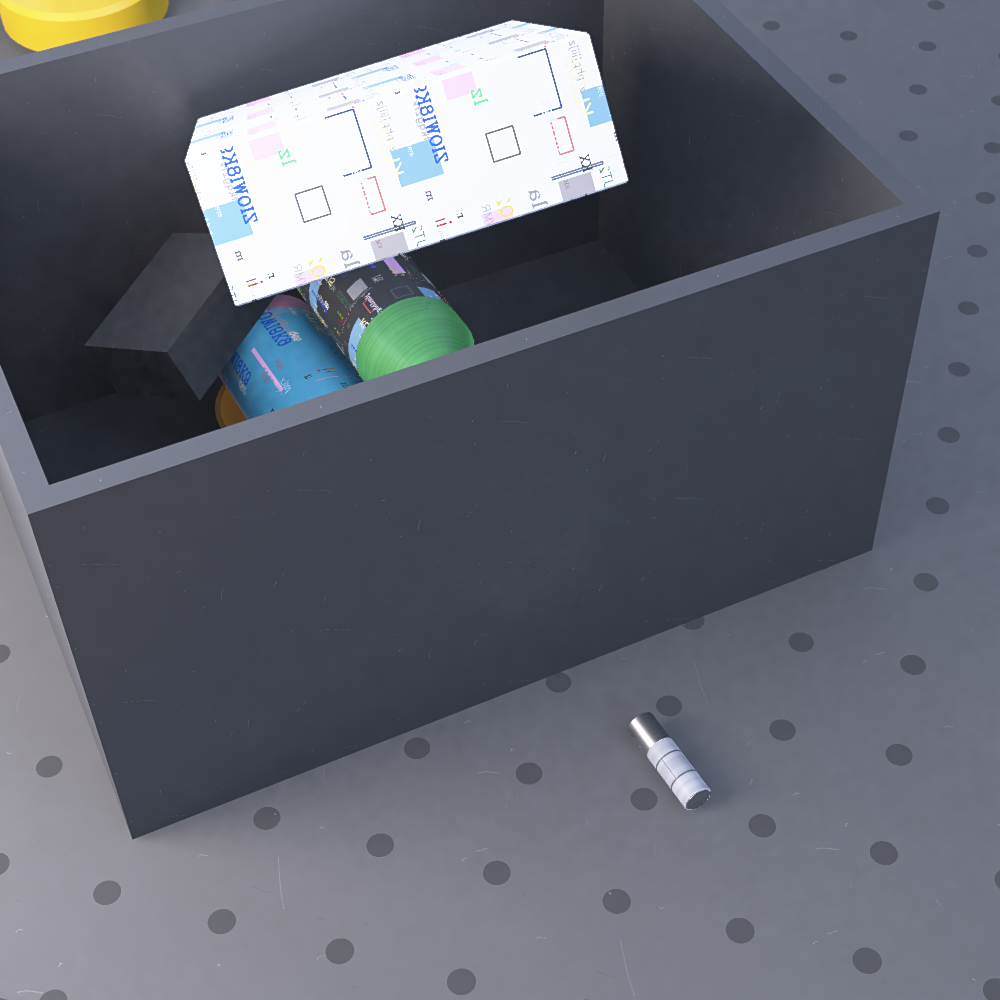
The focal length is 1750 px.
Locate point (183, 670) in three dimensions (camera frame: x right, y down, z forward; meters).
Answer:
(-0.133, 0.072, 0.738)

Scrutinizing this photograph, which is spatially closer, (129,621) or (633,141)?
(129,621)

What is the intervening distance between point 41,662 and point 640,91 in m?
0.44

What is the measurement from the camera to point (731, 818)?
80.3 cm

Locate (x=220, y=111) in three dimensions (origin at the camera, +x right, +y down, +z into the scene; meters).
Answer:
(-0.145, -0.201, 0.907)

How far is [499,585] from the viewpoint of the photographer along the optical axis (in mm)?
794

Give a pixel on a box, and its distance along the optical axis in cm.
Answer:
(402, 155), 70.9 cm

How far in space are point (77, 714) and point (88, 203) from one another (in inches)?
10.42

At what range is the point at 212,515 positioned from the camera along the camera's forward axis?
0.68 m

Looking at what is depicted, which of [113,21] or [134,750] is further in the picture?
[113,21]

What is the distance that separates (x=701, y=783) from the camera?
801mm

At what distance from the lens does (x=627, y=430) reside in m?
0.76

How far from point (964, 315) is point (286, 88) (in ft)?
1.37

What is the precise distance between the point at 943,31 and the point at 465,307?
0.45m

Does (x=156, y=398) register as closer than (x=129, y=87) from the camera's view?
No

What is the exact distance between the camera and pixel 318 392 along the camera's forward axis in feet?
2.78

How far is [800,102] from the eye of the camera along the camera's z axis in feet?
2.65

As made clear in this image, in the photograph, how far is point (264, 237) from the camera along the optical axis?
71.0 cm
